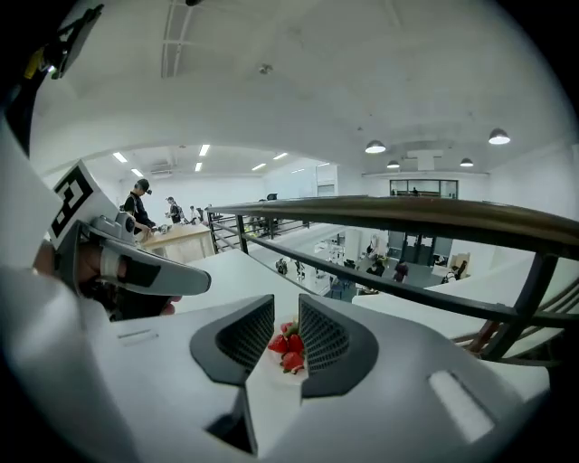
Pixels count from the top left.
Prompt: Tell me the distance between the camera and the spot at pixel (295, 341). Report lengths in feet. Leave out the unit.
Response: 0.7

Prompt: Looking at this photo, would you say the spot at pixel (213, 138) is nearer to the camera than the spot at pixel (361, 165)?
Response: Yes.

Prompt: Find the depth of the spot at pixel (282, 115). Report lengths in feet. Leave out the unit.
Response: 8.7

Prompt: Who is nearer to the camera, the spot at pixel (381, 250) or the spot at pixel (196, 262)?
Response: spot at pixel (196, 262)

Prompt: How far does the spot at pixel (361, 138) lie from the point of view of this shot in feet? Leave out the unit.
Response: 13.3

